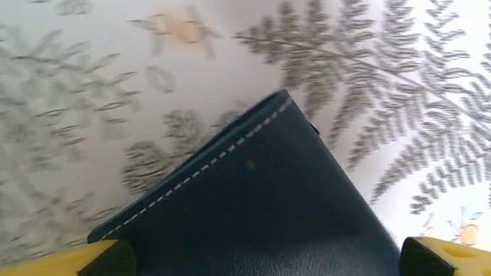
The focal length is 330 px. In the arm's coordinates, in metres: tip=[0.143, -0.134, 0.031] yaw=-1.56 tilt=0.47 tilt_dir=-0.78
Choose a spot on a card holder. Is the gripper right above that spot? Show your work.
Card holder: at (265, 242)
Going straight down, the gripper lands at: (257, 243)
Gap right in the image ≈ 0.002 m
Gap up in the image ≈ 0.000 m
Image right, in the arm's axes = (cos(yaw), sin(yaw)) = (cos(-1.56), sin(-1.56)) = (0.011, -1.000)
Image up, in the arm's axes = (-sin(yaw), cos(yaw)) = (1.000, 0.011)
Move = gap right × image right + gap up × image up = 0.002 × (0.011, -1.000) + 0.000 × (1.000, 0.011) = (0.000, -0.002) m
New position = tip + move = (0.143, -0.134) + (0.000, -0.002) = (0.143, -0.136) m
Length of the move = √(0.000² + (-0.002)²) = 0.002 m
Lined up (within 0.02 m)? 0.002 < 0.02, so yes
